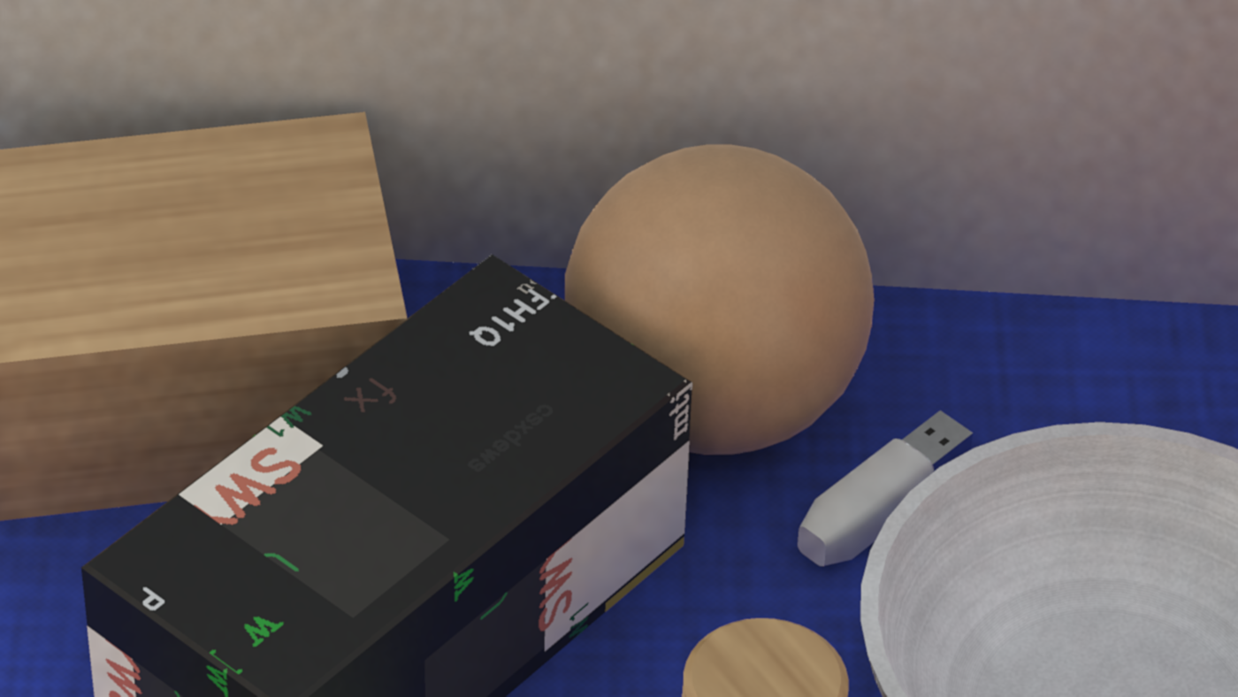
Could you estimate how far the ball near <730, 287> is from the camera? Answer in a sentence. The image puts the ball near <730, 287> at a depth of 72.6 centimetres.
What is the distance between the ball near <730, 287> and the plug near <877, 490>, measured point to point? Answer in a sentence. Going straight from the ball near <730, 287> to the plug near <877, 490> covers 4.9 centimetres.
At what distance from the camera does the point at <520, 639> appear? Answer in a sentence. Seen from the camera, the point at <520, 639> lies at a depth of 71.7 centimetres.
